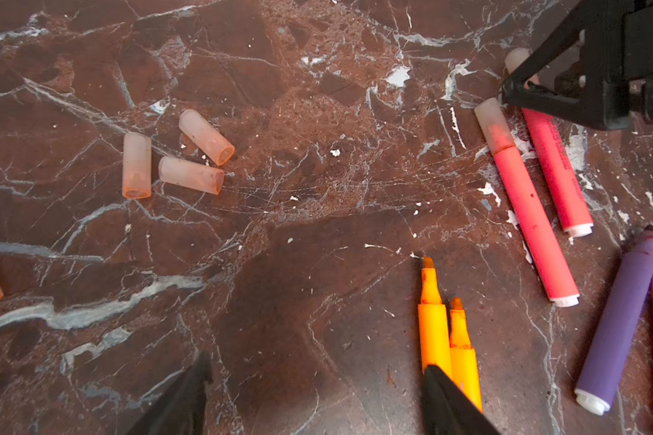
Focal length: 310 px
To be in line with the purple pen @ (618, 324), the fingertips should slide 18.3 cm to the right.
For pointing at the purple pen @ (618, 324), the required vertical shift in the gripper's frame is down.
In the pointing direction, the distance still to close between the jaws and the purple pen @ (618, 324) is 7.3 cm.
